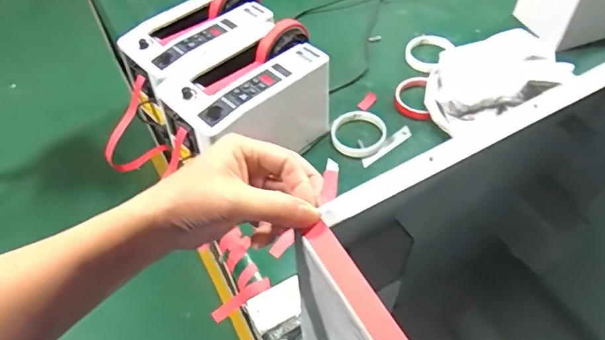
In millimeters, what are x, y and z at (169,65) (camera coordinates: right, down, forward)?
(-189, -148, 662)

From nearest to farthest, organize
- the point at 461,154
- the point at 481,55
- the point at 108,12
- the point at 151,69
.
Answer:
the point at 461,154 → the point at 151,69 → the point at 481,55 → the point at 108,12

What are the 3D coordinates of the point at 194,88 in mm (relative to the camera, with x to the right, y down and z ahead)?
(-146, -110, 630)

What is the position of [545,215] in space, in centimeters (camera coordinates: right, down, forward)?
(25.0, 4.8, 50.2)

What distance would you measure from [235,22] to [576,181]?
50.3 centimetres

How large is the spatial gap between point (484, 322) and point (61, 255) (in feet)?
1.493

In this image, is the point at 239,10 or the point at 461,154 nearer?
the point at 461,154

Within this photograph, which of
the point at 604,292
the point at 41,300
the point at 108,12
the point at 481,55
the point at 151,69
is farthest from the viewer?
the point at 108,12

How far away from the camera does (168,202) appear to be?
11.07 inches

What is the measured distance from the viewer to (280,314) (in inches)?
22.39

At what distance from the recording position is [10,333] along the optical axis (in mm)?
275

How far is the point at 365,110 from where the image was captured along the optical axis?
31.06 inches

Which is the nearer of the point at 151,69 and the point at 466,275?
the point at 466,275

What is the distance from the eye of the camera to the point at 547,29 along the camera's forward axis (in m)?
0.855

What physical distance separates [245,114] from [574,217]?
38.1 centimetres

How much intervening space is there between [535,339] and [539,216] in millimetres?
154

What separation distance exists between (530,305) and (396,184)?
15.29 inches

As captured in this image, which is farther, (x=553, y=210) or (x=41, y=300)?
(x=553, y=210)

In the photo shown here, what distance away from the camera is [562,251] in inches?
19.89

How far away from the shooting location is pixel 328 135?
0.757 metres

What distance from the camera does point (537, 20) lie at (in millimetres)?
871

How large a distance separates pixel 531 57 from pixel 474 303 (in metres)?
0.378

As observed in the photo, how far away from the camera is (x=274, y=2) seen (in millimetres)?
959
